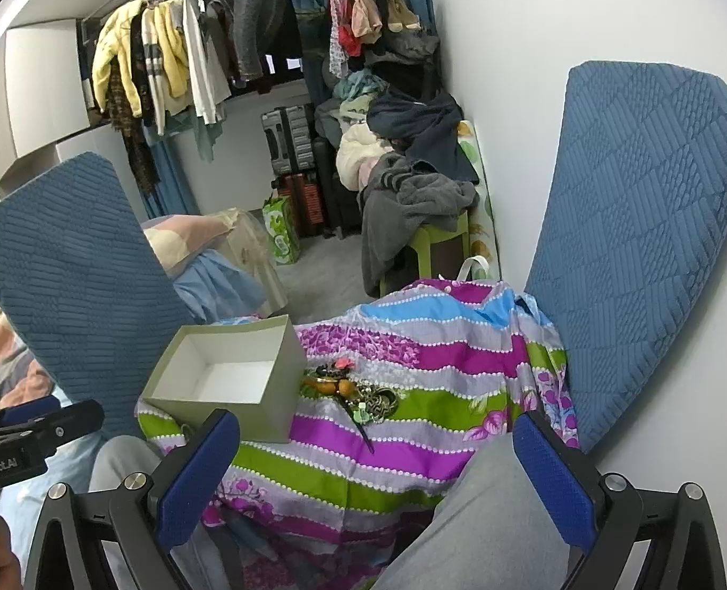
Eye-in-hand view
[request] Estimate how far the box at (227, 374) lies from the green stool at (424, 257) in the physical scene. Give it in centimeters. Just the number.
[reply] 65.7
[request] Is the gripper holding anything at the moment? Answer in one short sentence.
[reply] No, the gripper's jaws are open and nothing is between their tips.
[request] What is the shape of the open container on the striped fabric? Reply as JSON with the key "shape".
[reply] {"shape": "rectangular"}
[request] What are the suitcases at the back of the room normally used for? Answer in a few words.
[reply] Carrying belongings when travelling
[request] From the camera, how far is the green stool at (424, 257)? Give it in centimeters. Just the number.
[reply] 98.6
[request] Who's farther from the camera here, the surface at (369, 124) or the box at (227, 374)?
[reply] surface at (369, 124)
